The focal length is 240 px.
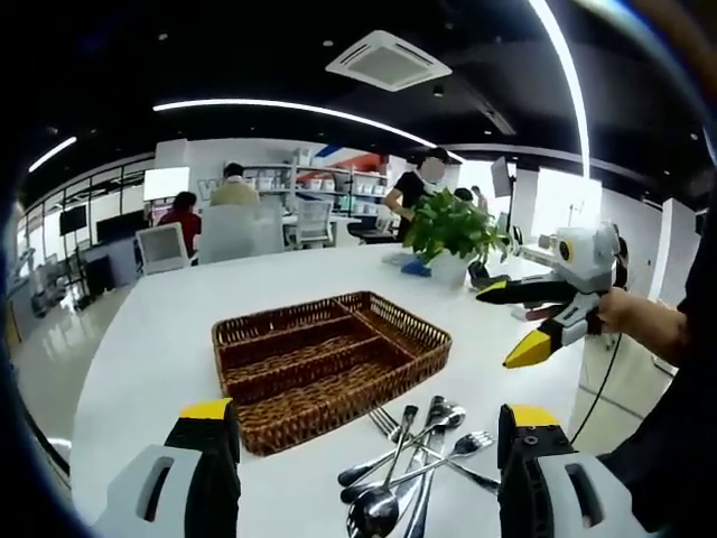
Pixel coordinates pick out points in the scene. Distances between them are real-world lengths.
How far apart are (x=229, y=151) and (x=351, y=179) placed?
97.75 inches

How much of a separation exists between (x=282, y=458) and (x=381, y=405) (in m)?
0.15

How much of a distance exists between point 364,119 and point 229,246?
3.93 m

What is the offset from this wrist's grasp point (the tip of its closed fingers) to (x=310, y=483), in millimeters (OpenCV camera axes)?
(-59, 149, 50)

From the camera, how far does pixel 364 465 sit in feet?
0.67

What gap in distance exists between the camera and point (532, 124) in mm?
2768

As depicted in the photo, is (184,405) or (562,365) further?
(562,365)

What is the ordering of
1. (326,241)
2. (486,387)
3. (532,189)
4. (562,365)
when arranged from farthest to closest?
(532,189) > (326,241) > (562,365) > (486,387)

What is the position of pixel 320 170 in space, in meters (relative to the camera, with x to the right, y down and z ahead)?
(-0.959, -2.244, 4.070)

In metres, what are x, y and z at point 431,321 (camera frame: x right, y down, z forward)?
(0.143, 0.078, 0.541)

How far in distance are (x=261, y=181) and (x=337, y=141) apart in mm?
1769

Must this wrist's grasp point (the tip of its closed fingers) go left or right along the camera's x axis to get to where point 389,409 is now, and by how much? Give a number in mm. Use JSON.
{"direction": "right", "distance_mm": 27}

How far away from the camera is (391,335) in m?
0.46

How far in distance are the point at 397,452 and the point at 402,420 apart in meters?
0.05

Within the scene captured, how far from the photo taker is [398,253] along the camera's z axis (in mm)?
1158

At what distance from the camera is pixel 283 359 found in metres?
0.36

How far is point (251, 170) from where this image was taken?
11.217 ft

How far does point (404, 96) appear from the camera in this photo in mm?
2826

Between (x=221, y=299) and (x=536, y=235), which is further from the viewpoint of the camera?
(x=536, y=235)

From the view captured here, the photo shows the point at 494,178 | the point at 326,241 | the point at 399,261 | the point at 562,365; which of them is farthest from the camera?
the point at 326,241

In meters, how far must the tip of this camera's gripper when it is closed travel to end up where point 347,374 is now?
0.24

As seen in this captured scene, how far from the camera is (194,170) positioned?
2917 millimetres

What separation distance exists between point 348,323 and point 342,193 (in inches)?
171.62

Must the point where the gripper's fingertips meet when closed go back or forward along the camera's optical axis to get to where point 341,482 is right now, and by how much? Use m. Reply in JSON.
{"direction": "forward", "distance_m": 0.056}

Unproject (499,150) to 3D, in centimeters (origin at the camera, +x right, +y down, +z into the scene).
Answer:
(288.3, -308.9, 409.1)

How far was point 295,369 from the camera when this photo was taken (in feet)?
0.97

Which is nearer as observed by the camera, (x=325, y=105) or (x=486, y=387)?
(x=486, y=387)
